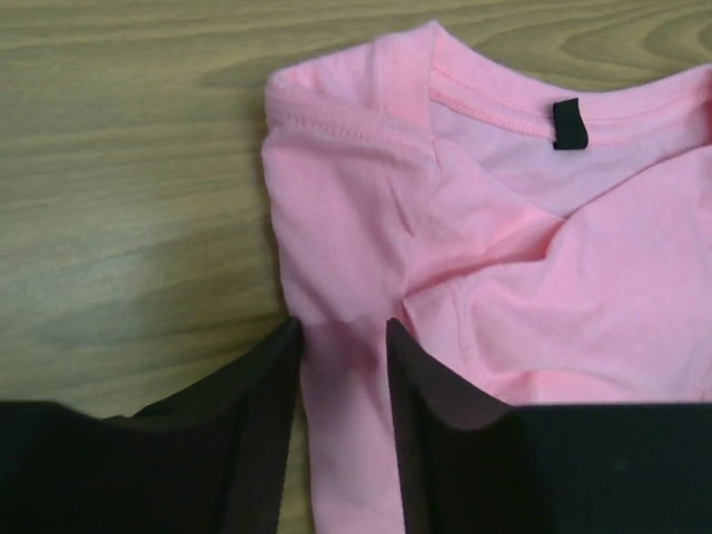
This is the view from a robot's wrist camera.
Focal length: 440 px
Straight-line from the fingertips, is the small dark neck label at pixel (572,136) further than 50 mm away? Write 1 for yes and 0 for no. 1
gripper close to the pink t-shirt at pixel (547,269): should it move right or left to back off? left
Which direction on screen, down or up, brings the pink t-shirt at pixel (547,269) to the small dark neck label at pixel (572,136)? up
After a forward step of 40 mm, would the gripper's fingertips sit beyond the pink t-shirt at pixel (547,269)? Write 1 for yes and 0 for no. 1
